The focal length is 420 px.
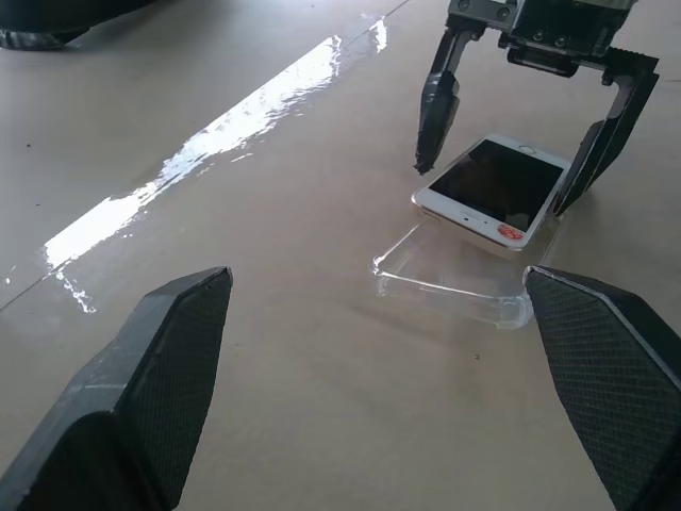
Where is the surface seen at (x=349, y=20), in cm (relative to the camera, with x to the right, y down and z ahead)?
(0.9, -22.6, 40.0)

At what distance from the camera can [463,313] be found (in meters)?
0.185

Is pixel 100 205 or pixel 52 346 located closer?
pixel 52 346

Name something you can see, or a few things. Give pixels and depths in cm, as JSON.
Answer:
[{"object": "case", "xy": [457, 270], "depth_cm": 20.1}]

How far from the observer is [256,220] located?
21.8cm

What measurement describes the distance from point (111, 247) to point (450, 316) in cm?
16.5

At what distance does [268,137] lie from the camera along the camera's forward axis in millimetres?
268

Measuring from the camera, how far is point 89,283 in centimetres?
19.0

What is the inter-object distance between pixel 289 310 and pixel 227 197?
0.265ft

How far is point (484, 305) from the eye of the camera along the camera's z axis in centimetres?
18.8

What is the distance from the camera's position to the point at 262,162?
250 millimetres

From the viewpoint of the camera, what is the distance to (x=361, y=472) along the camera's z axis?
0.461 ft

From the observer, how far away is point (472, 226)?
19.2cm

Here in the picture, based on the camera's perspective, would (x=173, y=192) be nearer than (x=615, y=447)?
No

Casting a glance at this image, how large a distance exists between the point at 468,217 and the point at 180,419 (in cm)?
16.0

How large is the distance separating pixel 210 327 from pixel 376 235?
13.9cm

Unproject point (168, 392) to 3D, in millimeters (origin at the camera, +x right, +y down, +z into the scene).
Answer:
(-27, 22, 67)

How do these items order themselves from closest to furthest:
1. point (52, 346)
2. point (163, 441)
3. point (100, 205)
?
point (163, 441)
point (52, 346)
point (100, 205)
